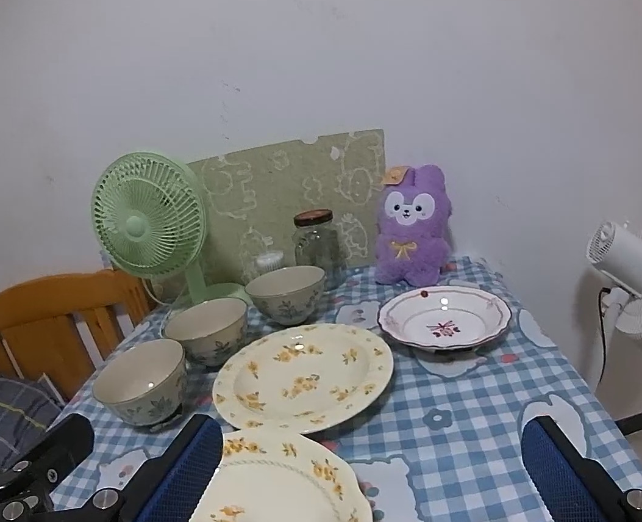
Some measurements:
| the red flower z distance from camera | 471 mm. |
| the green desk fan distance from viewpoint | 534 mm. |
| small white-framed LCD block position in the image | Can't see any small white-framed LCD block. |
| depth at the spot at (174, 163) | 530 mm. |
| the spot at (456, 389) / the spot at (350, 322) distance | 222 mm. |
